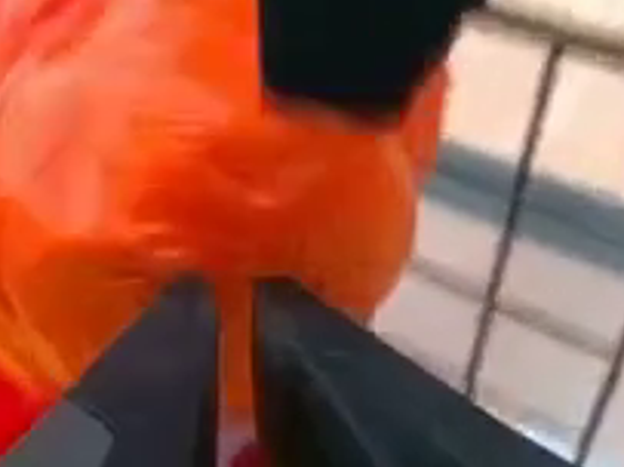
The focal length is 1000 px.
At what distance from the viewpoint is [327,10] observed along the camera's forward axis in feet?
0.263

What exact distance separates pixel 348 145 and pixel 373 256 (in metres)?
0.015

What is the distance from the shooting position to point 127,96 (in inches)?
4.05

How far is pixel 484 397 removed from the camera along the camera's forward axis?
0.261 meters

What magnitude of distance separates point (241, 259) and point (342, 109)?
0.026 metres

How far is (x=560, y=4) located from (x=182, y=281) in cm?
28.0

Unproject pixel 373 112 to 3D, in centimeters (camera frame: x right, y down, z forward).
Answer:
(0.5, -1.1, 8.8)

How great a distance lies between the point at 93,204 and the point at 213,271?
1.5 centimetres

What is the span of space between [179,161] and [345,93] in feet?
0.074

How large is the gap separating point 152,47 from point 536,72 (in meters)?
0.249

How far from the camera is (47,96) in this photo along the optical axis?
0.106 m

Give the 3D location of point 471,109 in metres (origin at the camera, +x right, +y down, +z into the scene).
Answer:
(0.049, -0.040, 0.326)

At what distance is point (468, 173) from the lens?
1.011 feet

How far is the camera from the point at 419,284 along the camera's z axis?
0.283 m

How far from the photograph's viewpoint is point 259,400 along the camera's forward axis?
101 mm

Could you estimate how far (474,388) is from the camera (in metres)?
0.260

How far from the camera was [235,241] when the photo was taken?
0.105 metres

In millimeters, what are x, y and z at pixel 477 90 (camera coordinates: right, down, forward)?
(52, -46, 331)
